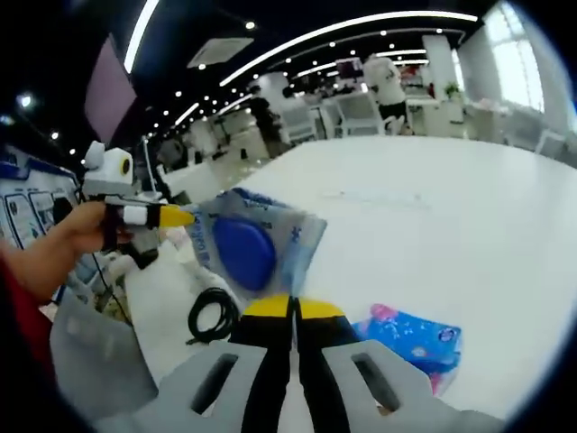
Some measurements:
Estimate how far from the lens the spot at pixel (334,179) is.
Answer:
It's roughly 572 millimeters from the lens.
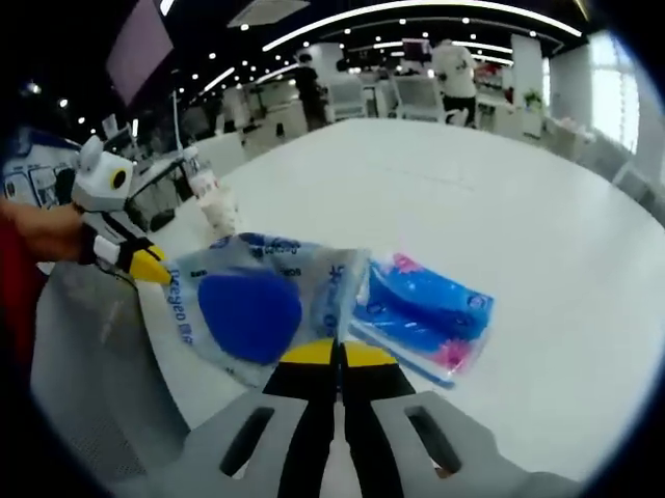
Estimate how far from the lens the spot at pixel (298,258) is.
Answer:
It's roughly 146 millimeters from the lens.
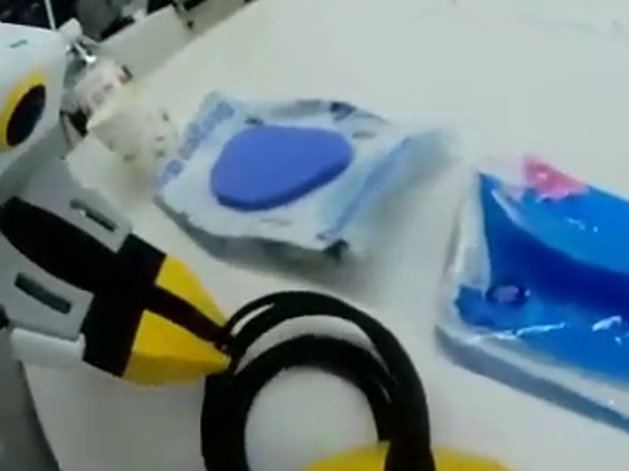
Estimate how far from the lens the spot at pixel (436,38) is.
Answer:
It's roughly 316 millimeters from the lens.
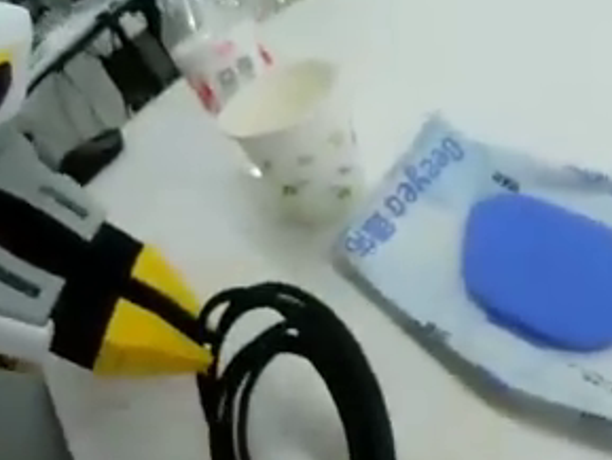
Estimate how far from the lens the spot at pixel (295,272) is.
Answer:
It's roughly 260 millimeters from the lens.
